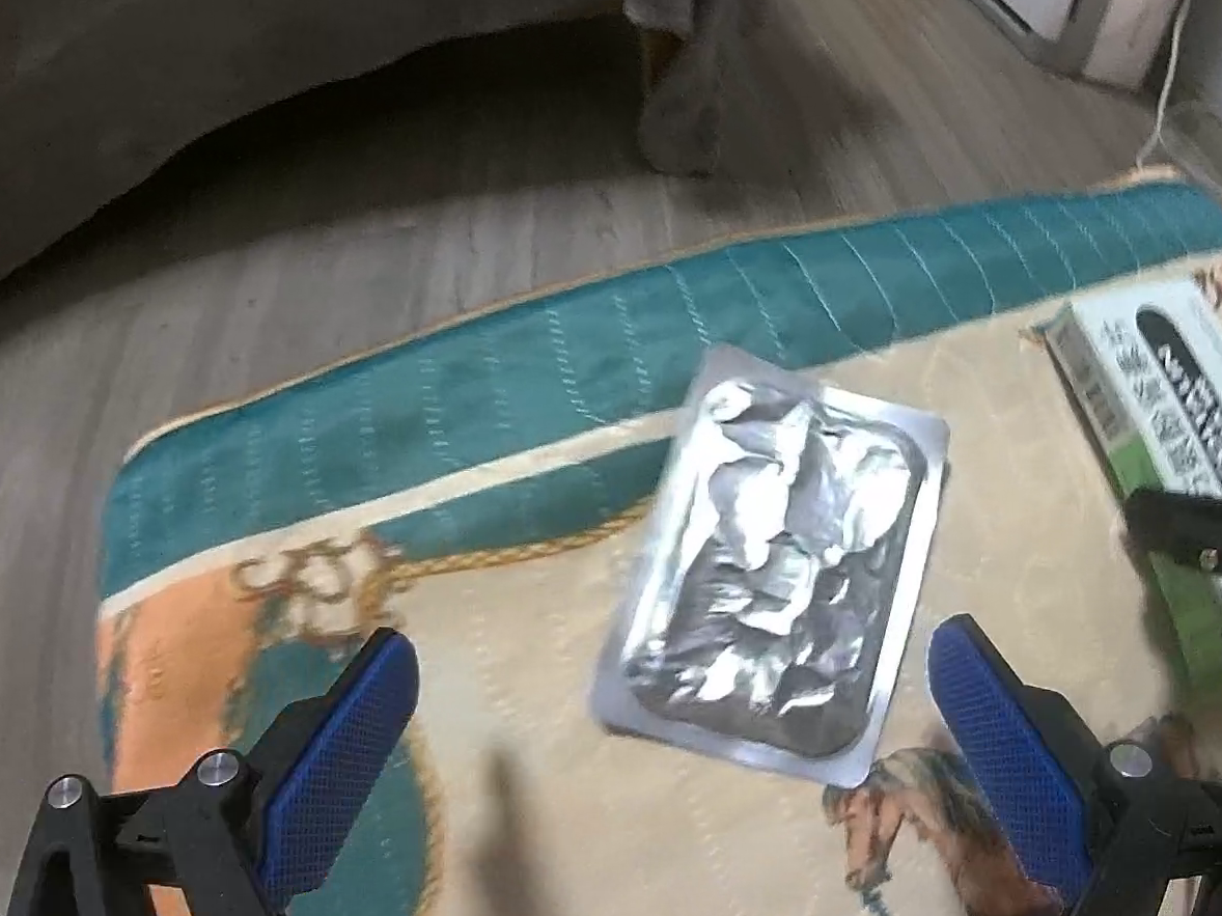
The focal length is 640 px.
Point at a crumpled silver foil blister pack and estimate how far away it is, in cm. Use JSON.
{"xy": [775, 556], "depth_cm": 13.9}
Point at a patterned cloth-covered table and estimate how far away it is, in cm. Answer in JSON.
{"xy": [510, 411], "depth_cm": 16.2}
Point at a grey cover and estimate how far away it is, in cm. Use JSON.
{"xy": [261, 27], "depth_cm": 38.5}
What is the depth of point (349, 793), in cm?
7.6
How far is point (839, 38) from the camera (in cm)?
70.2
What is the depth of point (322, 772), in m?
0.070
